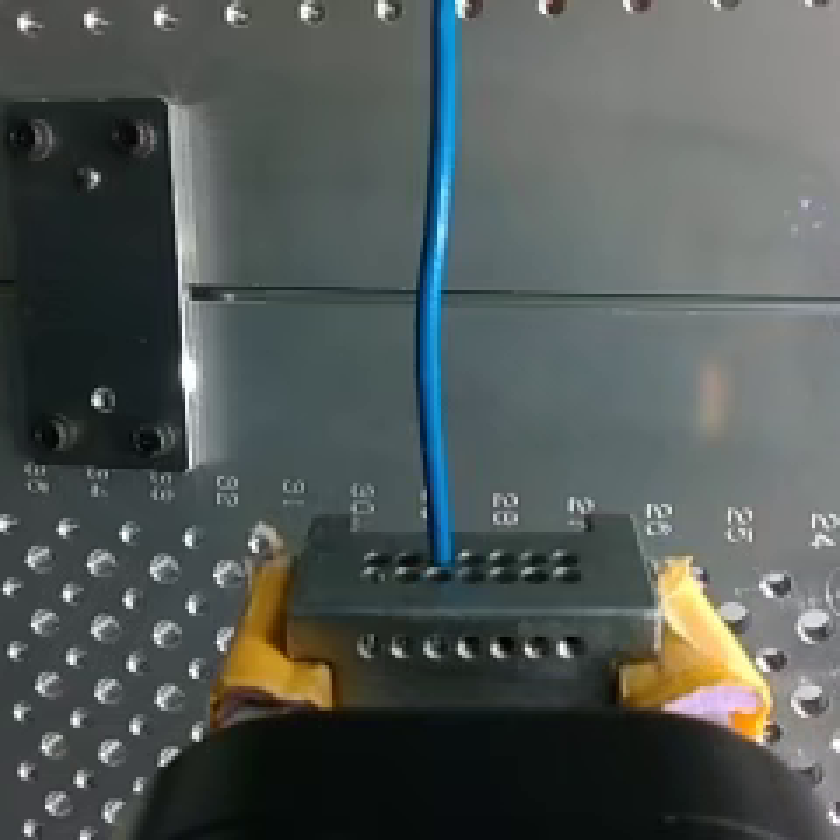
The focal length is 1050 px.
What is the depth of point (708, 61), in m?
0.25
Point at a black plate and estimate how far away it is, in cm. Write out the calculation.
Position in the image: (99, 278)
Endpoints: (87, 103), (102, 467)
Span in pixels = √((102 − 87)² + (467 − 103)²) = 364 px
True span ≈ 9.8 cm
Distance = focal length × true span ÷ span in pixels = 1050 × 9.8 ÷ 364 = 28.3 cm
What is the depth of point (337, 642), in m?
0.12
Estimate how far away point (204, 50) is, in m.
0.27
